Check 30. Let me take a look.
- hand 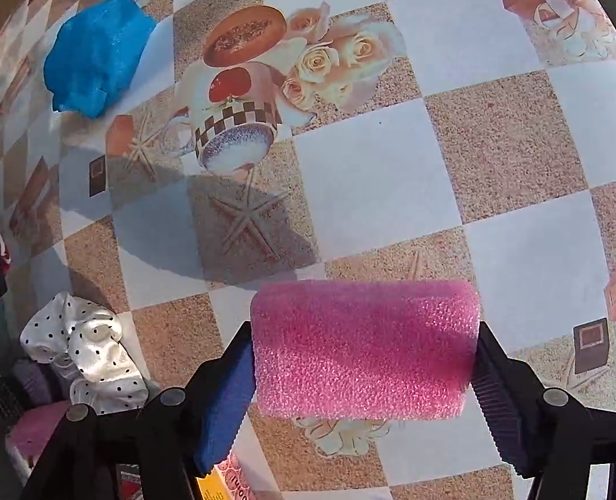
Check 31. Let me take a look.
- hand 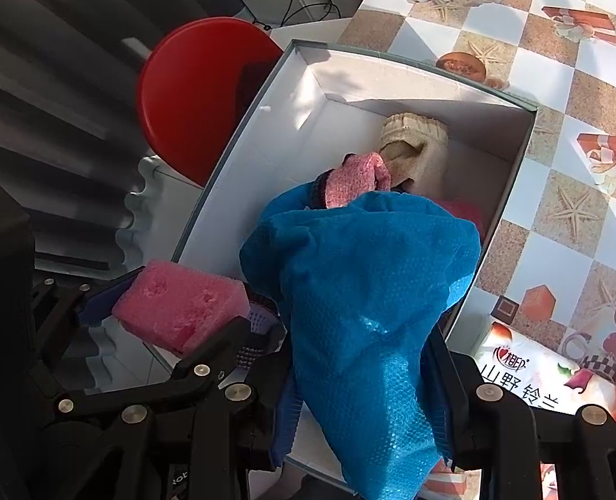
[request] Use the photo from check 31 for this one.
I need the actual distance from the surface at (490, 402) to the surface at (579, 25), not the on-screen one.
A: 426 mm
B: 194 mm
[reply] A: 426 mm
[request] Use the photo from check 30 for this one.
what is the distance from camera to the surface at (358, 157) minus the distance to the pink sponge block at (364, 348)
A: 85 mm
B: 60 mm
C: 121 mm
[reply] B: 60 mm
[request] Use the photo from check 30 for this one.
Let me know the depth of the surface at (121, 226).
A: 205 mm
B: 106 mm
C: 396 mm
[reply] A: 205 mm
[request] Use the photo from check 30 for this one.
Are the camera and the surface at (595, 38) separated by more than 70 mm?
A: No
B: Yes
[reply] B: Yes
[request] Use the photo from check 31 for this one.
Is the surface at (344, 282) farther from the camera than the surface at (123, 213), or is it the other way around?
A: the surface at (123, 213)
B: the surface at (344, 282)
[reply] A: the surface at (123, 213)
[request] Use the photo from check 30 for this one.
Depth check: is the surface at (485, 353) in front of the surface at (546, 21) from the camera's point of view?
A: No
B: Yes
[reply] B: Yes
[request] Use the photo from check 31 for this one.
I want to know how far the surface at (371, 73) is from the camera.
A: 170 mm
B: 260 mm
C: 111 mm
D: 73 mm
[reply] B: 260 mm
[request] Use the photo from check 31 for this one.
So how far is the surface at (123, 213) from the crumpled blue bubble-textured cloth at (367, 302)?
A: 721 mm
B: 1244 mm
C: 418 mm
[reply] B: 1244 mm
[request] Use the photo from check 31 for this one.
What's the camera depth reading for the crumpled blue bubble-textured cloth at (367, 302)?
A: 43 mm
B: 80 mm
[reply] B: 80 mm
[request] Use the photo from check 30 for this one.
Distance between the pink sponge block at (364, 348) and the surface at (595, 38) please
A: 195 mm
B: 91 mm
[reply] A: 195 mm
